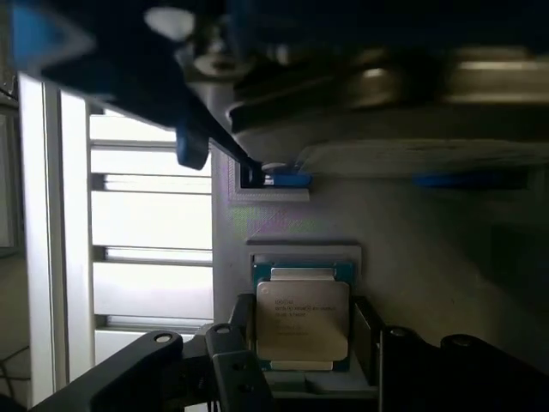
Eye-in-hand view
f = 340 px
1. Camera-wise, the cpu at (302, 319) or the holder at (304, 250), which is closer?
cpu
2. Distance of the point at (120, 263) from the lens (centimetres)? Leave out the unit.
18.6
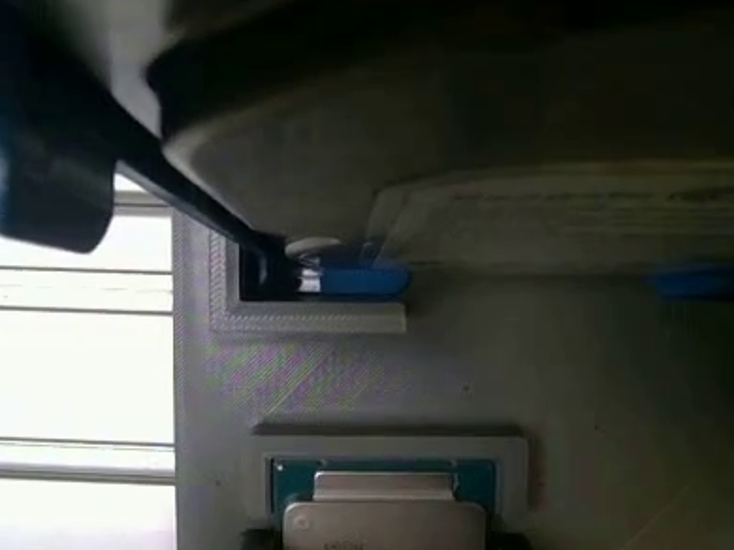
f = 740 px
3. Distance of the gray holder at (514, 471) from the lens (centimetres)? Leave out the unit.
15.2
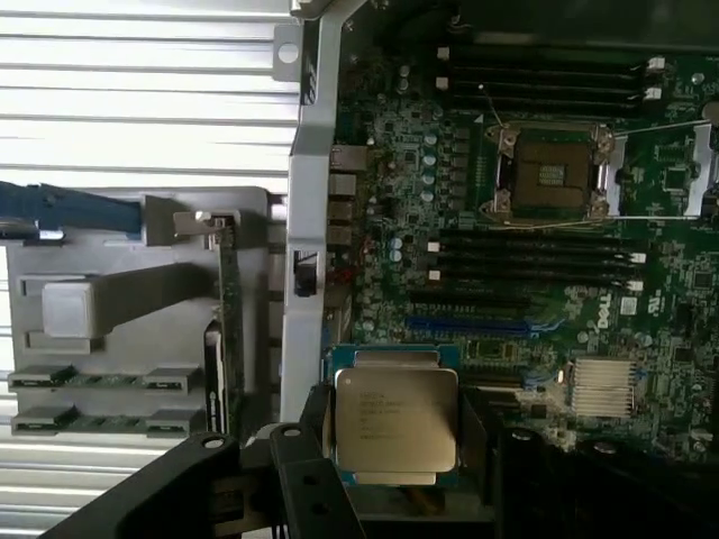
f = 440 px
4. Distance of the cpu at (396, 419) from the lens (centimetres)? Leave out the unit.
13.6
